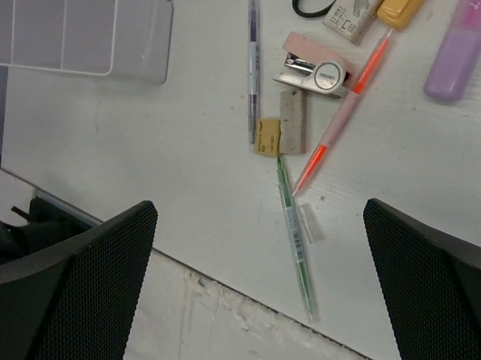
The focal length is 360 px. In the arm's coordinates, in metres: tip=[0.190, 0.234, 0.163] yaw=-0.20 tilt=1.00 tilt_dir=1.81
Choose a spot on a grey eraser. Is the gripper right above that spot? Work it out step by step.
Grey eraser: at (292, 109)
Spot straight below the gripper: (370, 180)
Gap right in the picture ≈ -0.062 m
Gap up in the picture ≈ 0.058 m
Picture right, in the arm's axes = (cos(yaw), sin(yaw)) = (cos(-0.20), sin(-0.20)) = (0.980, -0.199)
Picture up, in the arm's axes = (-sin(yaw), cos(yaw)) = (0.199, 0.980)
Move = gap right · picture right + gap up · picture up = -0.062 · (0.980, -0.199) + 0.058 · (0.199, 0.980) = (-0.049, 0.069) m
Goal = tip + move = (0.190, 0.234) + (-0.049, 0.069) = (0.141, 0.303) m
Distance to move = √((-0.049)² + 0.069²) = 0.085 m
Lined up (within 0.02 m)? 0.085 ≥ 0.02, so no
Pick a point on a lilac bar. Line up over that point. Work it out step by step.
Lilac bar: at (469, 23)
Spot straight below the gripper: (370, 180)
Gap right in the picture ≈ 0.069 m
Gap up in the picture ≈ 0.105 m
Picture right, in the arm's axes = (cos(yaw), sin(yaw)) = (cos(-0.20), sin(-0.20)) = (0.980, -0.199)
Picture up, in the arm's axes = (-sin(yaw), cos(yaw)) = (0.199, 0.980)
Move = gap right · picture right + gap up · picture up = 0.069 · (0.980, -0.199) + 0.105 · (0.199, 0.980) = (0.089, 0.089) m
Goal = tip + move = (0.190, 0.234) + (0.089, 0.089) = (0.279, 0.323) m
Distance to move = √(0.089² + 0.089²) = 0.126 m
Already lined up (within 0.02 m)? 0.126 ≥ 0.02, so no
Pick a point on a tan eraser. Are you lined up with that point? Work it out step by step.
Tan eraser: at (268, 136)
Spot straight below the gripper: (370, 180)
Gap right in the picture ≈ -0.086 m
Gap up in the picture ≈ 0.036 m
Picture right, in the arm's axes = (cos(yaw), sin(yaw)) = (cos(-0.20), sin(-0.20)) = (0.980, -0.199)
Picture up, in the arm's axes = (-sin(yaw), cos(yaw)) = (0.199, 0.980)
Move = gap right · picture right + gap up · picture up = -0.086 · (0.980, -0.199) + 0.036 · (0.199, 0.980) = (-0.077, 0.052) m
Goal = tip + move = (0.190, 0.234) + (-0.077, 0.052) = (0.113, 0.286) m
Distance to move = √((-0.077)² + 0.052²) = 0.093 m
Lined up (within 0.02 m)? 0.093 ≥ 0.02, so no
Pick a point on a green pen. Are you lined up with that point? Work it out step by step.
Green pen: at (294, 236)
Spot straight below the gripper: (370, 180)
Gap right in the picture ≈ -0.063 m
Gap up in the picture ≈ -0.051 m
Picture right, in the arm's axes = (cos(yaw), sin(yaw)) = (cos(-0.20), sin(-0.20)) = (0.980, -0.199)
Picture up, in the arm's axes = (-sin(yaw), cos(yaw)) = (0.199, 0.980)
Move = gap right · picture right + gap up · picture up = -0.063 · (0.980, -0.199) + (-0.051) · (0.199, 0.980) = (-0.072, -0.037) m
Goal = tip + move = (0.190, 0.234) + (-0.072, -0.037) = (0.118, 0.197) m
Distance to move = √((-0.072)² + (-0.037)²) = 0.081 m
Lined up (within 0.02 m)? 0.081 ≥ 0.02, so no
